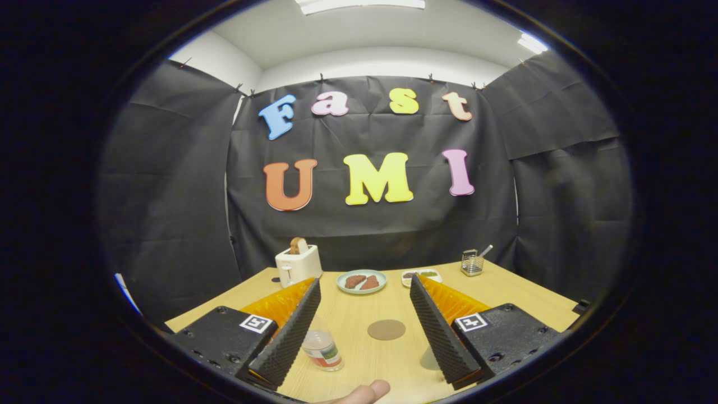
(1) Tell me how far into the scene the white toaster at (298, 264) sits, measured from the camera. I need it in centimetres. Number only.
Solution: 58.8
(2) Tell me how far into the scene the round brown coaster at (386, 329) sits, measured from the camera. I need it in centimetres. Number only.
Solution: 35.7
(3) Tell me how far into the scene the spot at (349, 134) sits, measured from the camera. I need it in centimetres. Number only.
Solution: 93.9
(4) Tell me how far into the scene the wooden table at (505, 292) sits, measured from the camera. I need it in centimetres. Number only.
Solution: 42.3
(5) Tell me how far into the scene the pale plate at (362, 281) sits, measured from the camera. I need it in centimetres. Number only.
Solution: 65.4
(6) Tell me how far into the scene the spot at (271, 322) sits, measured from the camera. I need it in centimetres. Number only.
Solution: 6.3
